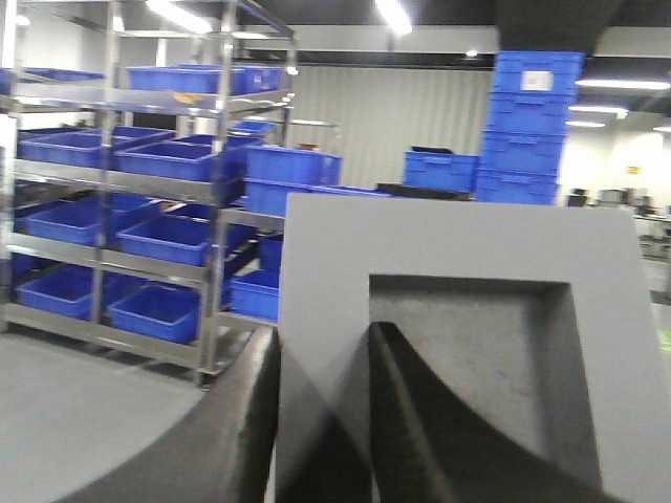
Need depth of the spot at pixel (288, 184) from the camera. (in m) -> approx. 2.40 m
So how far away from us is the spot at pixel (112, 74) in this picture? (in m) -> approx. 2.51 m
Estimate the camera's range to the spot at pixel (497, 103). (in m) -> approx. 2.16 m
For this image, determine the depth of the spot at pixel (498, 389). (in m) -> approx. 0.13 m
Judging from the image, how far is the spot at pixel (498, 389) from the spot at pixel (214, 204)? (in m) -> approx. 2.35 m
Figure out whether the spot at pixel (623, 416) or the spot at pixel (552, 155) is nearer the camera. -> the spot at pixel (623, 416)
